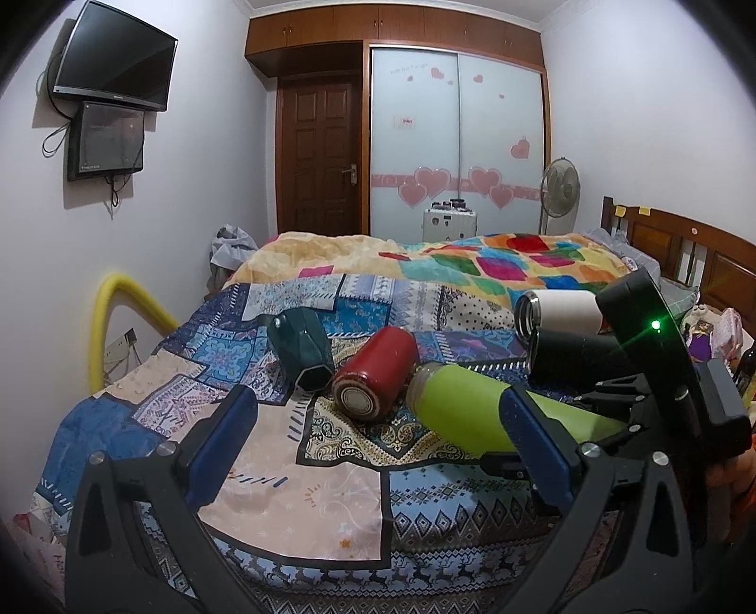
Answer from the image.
Prompt: Using a camera-centered coordinate system with x right, y forward, z up, where is the fan, in cm?
Response: 119.2, 151.9, 75.0

